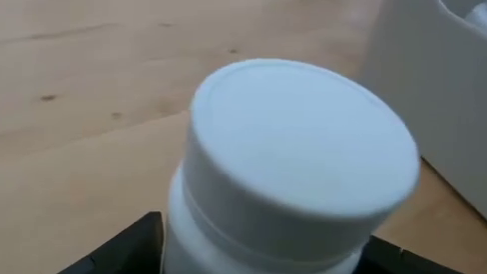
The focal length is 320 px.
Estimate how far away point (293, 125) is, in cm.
6.0
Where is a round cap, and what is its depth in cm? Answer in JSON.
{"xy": [302, 147], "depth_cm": 5.7}
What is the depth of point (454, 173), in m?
0.136
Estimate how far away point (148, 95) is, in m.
0.154
